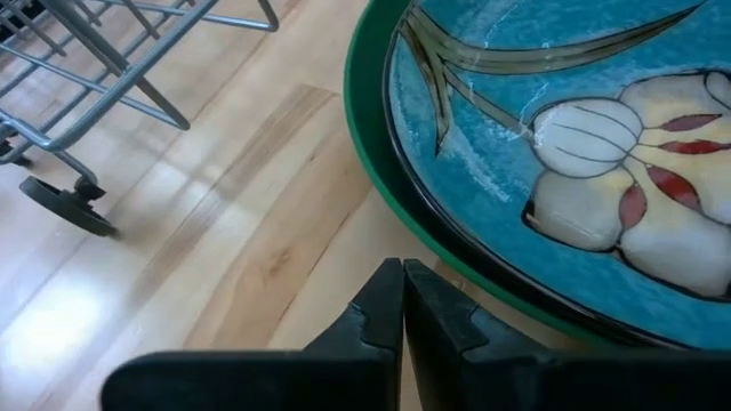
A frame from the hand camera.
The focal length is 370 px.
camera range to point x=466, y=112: 0.141 m
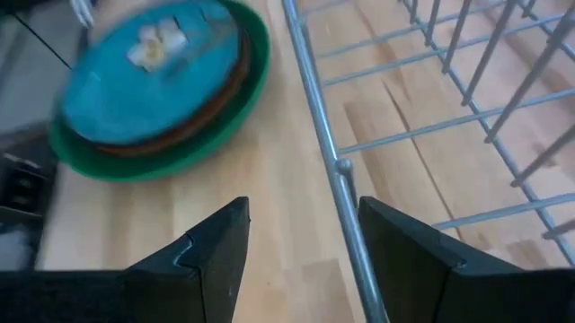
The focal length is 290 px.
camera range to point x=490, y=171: 0.219 m
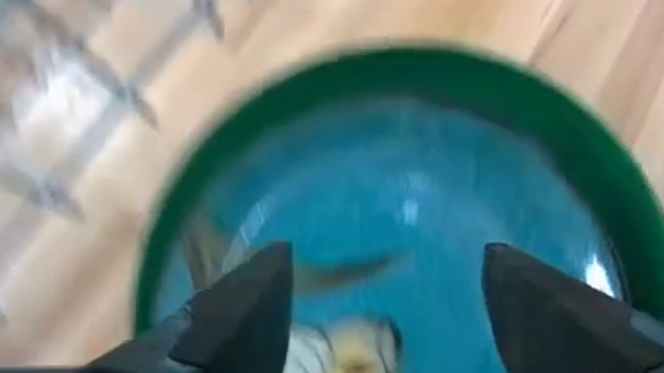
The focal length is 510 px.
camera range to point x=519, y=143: 0.240 m
